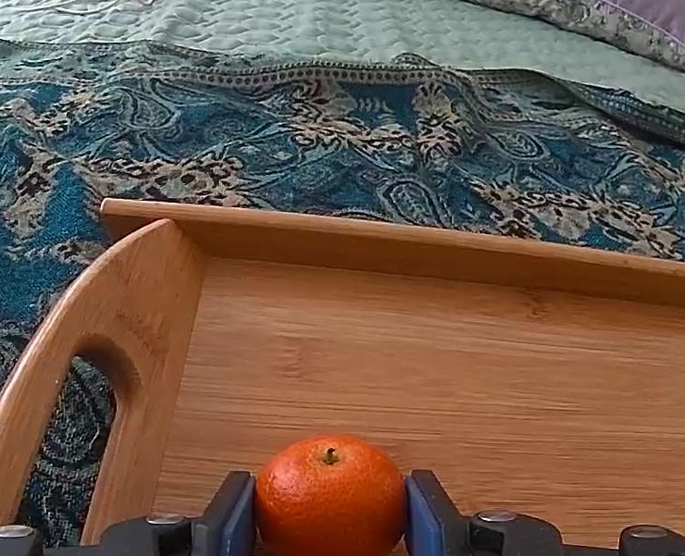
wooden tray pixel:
[487, 256]
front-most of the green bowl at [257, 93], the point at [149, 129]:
not visible
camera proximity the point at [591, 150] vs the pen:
pen not found
